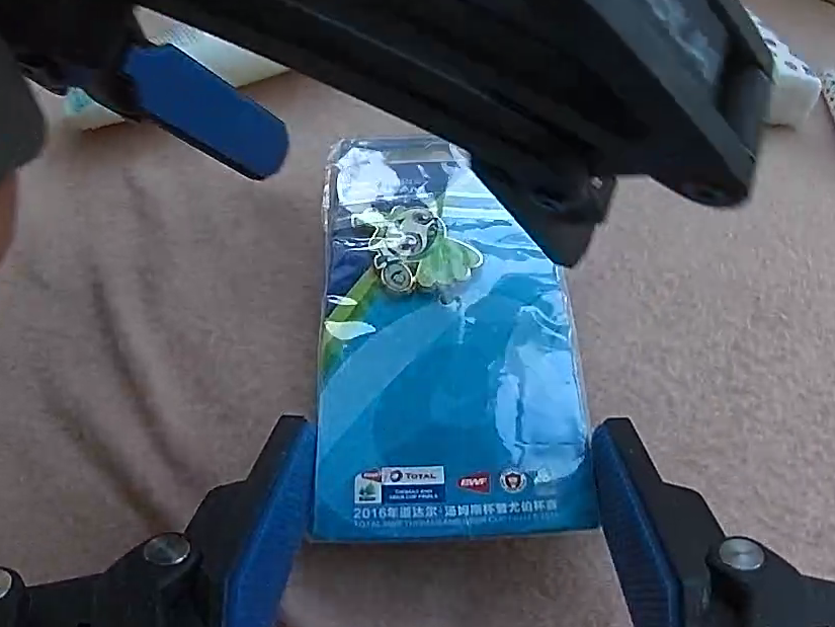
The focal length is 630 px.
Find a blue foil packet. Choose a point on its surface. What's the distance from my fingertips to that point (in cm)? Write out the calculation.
Where the fingertips would meet: at (456, 442), depth ~ 12.9 cm
Blue foil packet: at (450, 387), depth ~ 12.6 cm
Forward = object depth - fingertip depth = 12.6 - 12.9 = -0.3 cm
Right of the fingertips ~ -0.1 cm
Down from the fingertips ~ -1.3 cm
Distance = sqrt(forward**2 + right**2 + down**2) = sqrt((-0.3)**2 + (-0.1)**2 + (-1.3)**2) = 1.3 cm
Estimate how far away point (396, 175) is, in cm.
16.1
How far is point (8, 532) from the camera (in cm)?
10.6
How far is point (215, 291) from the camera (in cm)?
15.7
